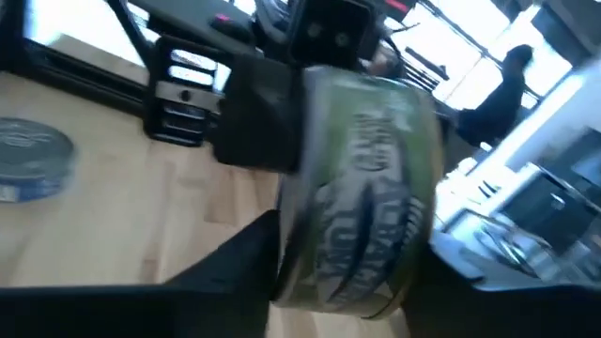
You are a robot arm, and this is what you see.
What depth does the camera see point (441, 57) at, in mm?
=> It's 2951 mm away.
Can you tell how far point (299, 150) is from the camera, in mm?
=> Depth: 90 mm.
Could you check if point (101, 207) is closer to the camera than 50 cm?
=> yes
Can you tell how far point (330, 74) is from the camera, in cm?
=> 8.8 cm, roughly.
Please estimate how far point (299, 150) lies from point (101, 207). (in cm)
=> The distance is about 31.3 cm.
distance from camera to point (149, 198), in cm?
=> Point (149, 198) sits about 35.9 cm away.
